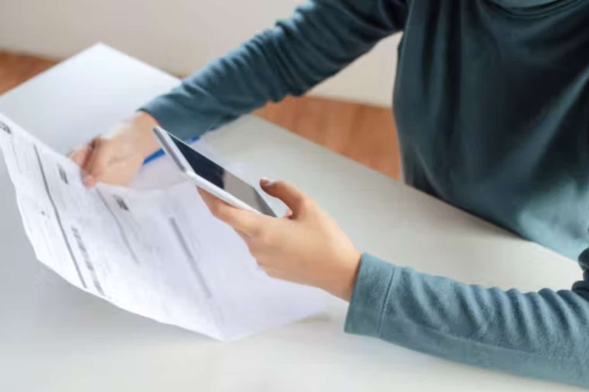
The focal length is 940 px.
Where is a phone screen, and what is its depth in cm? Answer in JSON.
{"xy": [223, 177], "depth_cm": 75.0}
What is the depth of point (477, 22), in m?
0.848
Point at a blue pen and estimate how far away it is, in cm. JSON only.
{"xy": [162, 153], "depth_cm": 93.4}
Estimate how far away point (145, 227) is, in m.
0.825
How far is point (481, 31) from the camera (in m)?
0.848
